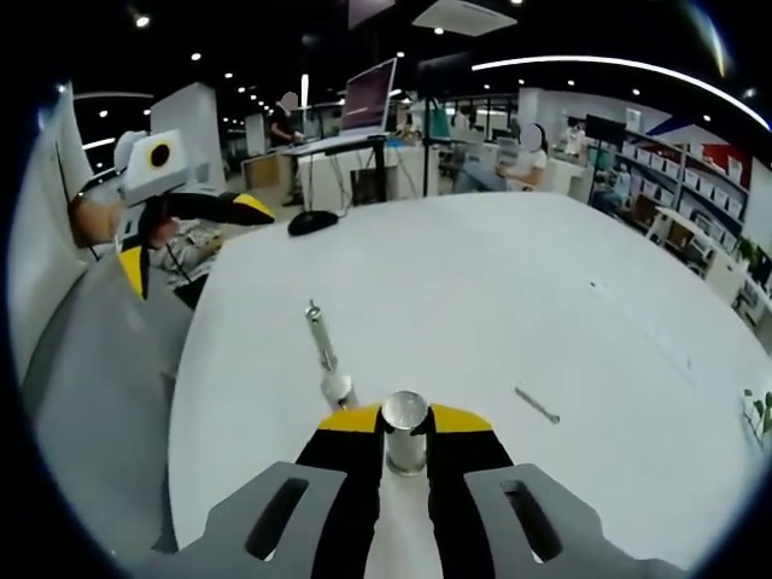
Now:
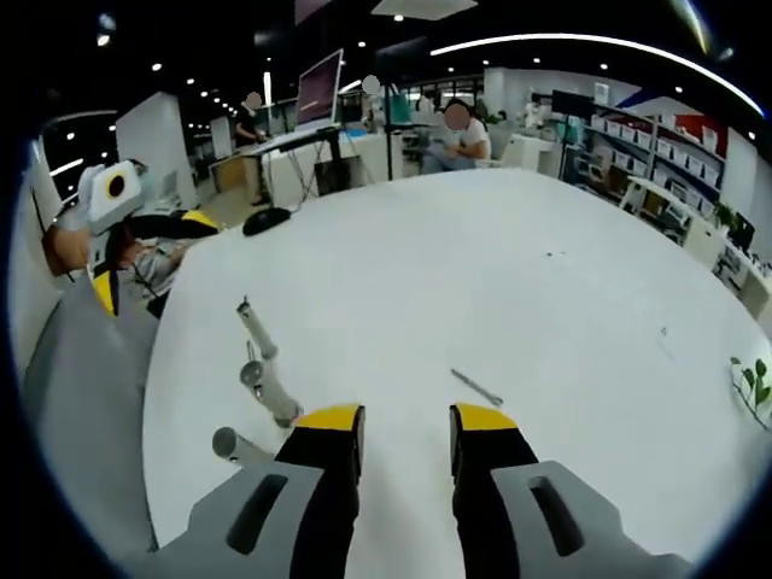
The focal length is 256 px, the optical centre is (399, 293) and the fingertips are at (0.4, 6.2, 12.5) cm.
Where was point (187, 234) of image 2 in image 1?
[235, 220]
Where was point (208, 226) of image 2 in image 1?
[260, 212]
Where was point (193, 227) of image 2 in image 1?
[244, 212]
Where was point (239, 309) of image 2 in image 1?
[308, 314]
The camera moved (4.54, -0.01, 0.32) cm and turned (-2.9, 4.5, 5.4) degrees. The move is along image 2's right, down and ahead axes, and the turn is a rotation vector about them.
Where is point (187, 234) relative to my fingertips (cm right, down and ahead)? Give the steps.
In image 1: (235, 220)
Lens distortion: too large to triangulate
Depth by eye ~ 19.2 cm
Right of the camera ~ -21.9 cm
Down from the camera ~ -6.1 cm
Offset = (right, down, depth) - fingertips = (-21.9, -6.1, 19.2) - (0.4, 6.2, 12.5) = (-22.3, -12.3, 6.7) cm
Between the fingers? no
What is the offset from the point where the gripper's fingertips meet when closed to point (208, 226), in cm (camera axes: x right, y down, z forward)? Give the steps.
In image 1: (260, 212)
Lens distortion: too large to triangulate
Depth by eye ~ 19.6 cm
Right of the camera ~ -19.1 cm
Down from the camera ~ -6.7 cm
Offset = (right, down, depth) - fingertips = (-19.1, -6.7, 19.6) - (0.4, 6.2, 12.5) = (-19.5, -12.9, 7.1) cm
Between the fingers? no
